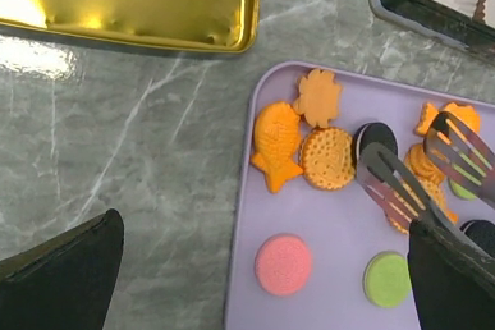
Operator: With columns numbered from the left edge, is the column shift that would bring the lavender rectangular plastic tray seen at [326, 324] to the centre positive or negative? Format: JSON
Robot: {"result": "negative"}
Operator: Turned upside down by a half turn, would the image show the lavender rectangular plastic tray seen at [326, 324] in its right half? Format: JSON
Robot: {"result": "no"}
